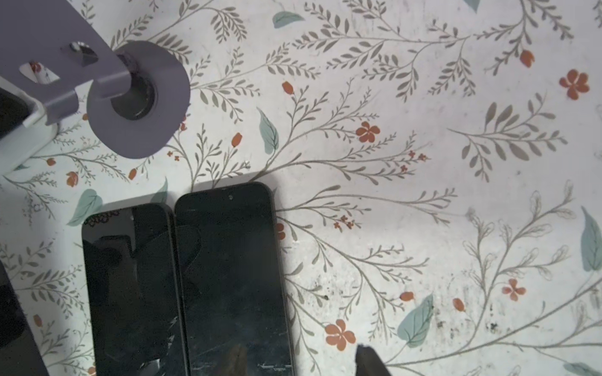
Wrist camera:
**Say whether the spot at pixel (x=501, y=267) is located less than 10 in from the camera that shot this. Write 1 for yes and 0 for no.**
1

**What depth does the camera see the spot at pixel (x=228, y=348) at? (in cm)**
I'd estimate 18.5 cm.

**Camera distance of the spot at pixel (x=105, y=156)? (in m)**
The depth is 0.223 m.

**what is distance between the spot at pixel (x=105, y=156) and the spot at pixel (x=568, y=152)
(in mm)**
Best guess: 318 mm.

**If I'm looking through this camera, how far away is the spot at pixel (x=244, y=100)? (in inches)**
The spot at pixel (x=244, y=100) sits about 8.3 in away.

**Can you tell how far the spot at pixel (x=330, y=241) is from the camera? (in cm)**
The camera is 19.1 cm from the spot at pixel (x=330, y=241).

